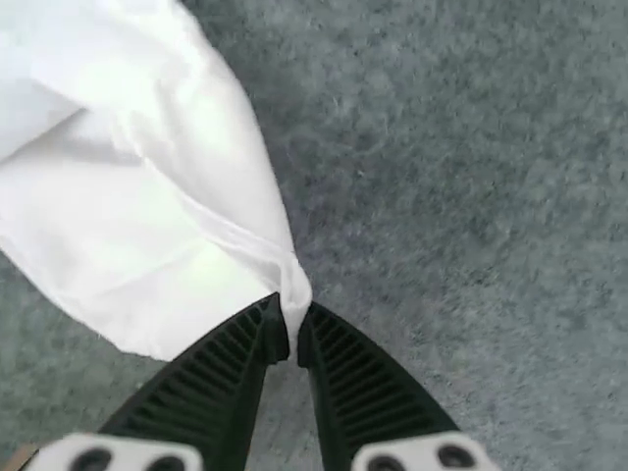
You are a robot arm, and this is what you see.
Taking depth into account, what's the distance between point (515, 20) and point (74, 133)?
A) 21.4 centimeters B) 36.6 centimeters C) 62.3 centimeters
A) 21.4 centimeters

What depth does the camera see point (486, 69) at?
A) 22.7 centimeters B) 11.1 centimeters C) 95.5 centimeters D) 46.5 centimeters
A) 22.7 centimeters

Now find how far point (374, 140) is from point (163, 16).
A) 6.6 centimeters B) 11.0 centimeters
B) 11.0 centimeters

Compare the depth of point (404, 325) and point (163, 16); which is closer to the camera?
A) point (163, 16) B) point (404, 325)
A) point (163, 16)

How far from the camera would you say point (172, 72) is?
A) 9.4 centimeters B) 17.6 centimeters C) 32.8 centimeters
B) 17.6 centimeters

farther from camera: point (515, 20) or point (74, 133)?
A) point (515, 20) B) point (74, 133)
A) point (515, 20)

